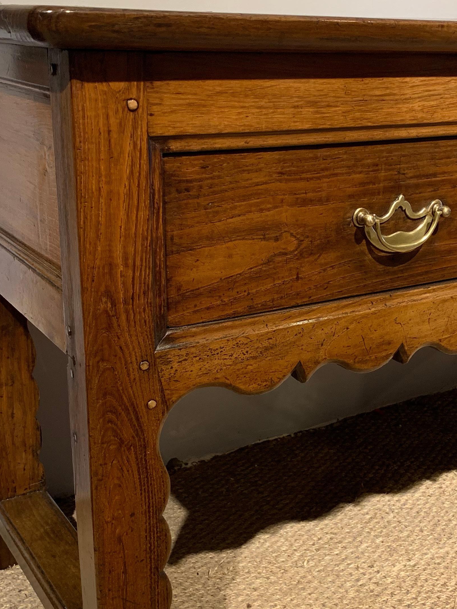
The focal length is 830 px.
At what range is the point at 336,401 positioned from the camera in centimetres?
145

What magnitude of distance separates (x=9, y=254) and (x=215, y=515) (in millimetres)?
529

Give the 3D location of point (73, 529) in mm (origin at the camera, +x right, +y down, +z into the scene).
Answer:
(-186, 271, 1005)

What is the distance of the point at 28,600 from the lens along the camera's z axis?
1015 millimetres

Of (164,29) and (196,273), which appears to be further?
(196,273)

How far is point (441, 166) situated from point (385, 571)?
54 centimetres

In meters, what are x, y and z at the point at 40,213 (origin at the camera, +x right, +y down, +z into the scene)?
(-0.16, -0.08, 0.73)

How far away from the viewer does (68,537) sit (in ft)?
3.25

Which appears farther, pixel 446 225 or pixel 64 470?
pixel 64 470

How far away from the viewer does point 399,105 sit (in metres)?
0.74

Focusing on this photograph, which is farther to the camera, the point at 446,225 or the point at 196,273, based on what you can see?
the point at 446,225

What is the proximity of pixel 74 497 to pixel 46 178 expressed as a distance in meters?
0.58

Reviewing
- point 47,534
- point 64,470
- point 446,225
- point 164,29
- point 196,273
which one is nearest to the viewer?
point 164,29

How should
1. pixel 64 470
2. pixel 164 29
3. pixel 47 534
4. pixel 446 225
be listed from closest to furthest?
pixel 164 29 < pixel 446 225 < pixel 47 534 < pixel 64 470

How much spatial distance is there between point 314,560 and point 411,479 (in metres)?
0.26

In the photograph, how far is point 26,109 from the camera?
0.72 metres

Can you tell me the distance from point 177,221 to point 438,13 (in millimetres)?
909

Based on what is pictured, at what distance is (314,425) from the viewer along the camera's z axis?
1.44 m

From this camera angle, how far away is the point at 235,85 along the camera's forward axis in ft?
2.15

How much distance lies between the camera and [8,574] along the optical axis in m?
1.07

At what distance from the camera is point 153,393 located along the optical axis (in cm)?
69

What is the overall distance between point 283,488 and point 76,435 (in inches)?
23.5

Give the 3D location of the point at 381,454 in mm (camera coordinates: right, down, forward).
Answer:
(249, 245, 1337)
